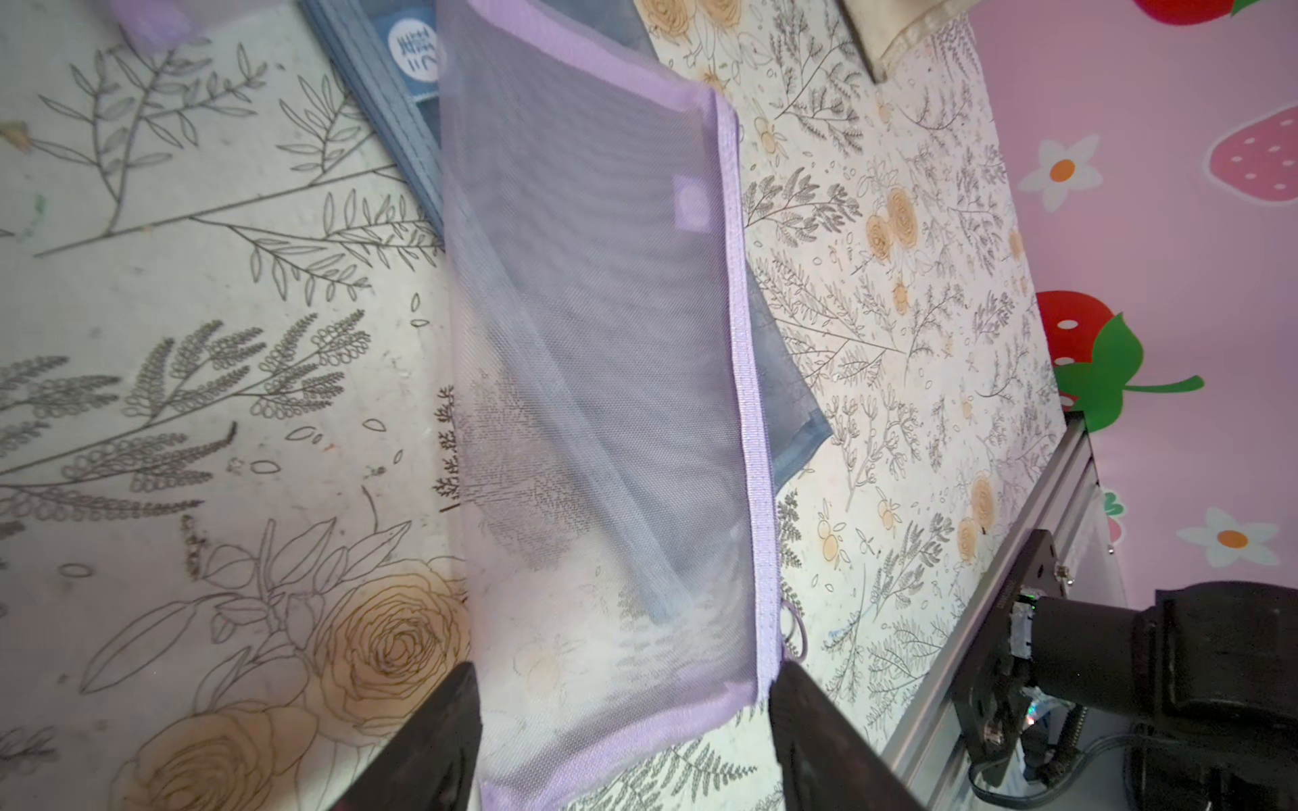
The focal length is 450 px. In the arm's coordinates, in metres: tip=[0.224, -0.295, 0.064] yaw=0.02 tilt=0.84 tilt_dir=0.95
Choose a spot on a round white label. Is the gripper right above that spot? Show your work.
Round white label: pixel (414, 44)
Where the gripper would land: (537, 623)
Error right in the picture ≈ -0.046 m
Error up in the picture ≈ 0.158 m
Picture right, in the arm's axes = (cos(yaw), sin(yaw)) = (cos(0.02), sin(0.02)) = (1.000, 0.020)
Picture up, in the arm's axes = (-sin(yaw), cos(yaw)) = (-0.020, 1.000)
Move = error right × picture right + error up × picture up = -0.046 × (1.000, 0.020) + 0.158 × (-0.020, 1.000) = (-0.049, 0.157) m
Goal = tip + move = (0.224, -0.295) + (-0.049, 0.157) = (0.175, -0.138) m
Distance to move = √((-0.049)² + 0.157²) = 0.164 m
Lined up (within 0.02 m)? 0.164 ≥ 0.02, so no
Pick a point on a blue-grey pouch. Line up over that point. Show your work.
Blue-grey pouch: pixel (380, 105)
Where the gripper would land: (537, 623)
Error right in the picture ≈ -0.053 m
Error up in the picture ≈ 0.136 m
Picture right, in the arm's axes = (cos(yaw), sin(yaw)) = (cos(0.02), sin(0.02)) = (1.000, 0.020)
Picture up, in the arm's axes = (-sin(yaw), cos(yaw)) = (-0.020, 1.000)
Move = error right × picture right + error up × picture up = -0.053 × (1.000, 0.020) + 0.136 × (-0.020, 1.000) = (-0.056, 0.135) m
Goal = tip + move = (0.224, -0.295) + (-0.056, 0.135) = (0.168, -0.160) m
Distance to move = √((-0.056)² + 0.135²) = 0.146 m
Lined up before moving (within 0.02 m)? 0.146 ≥ 0.02, so no
